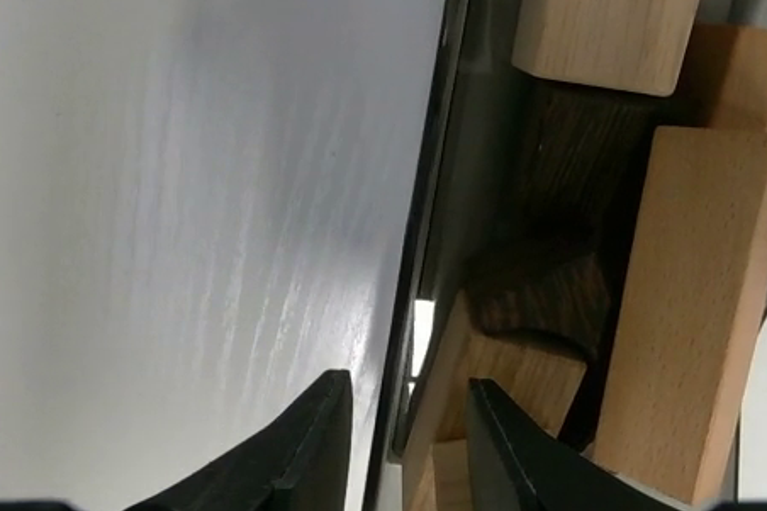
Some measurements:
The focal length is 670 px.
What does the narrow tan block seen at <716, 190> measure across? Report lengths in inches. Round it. Approximately 1 in.
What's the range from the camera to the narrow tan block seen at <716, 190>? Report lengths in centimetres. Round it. Approximately 13 cm.
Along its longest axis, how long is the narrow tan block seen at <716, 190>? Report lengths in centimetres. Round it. close to 7 cm
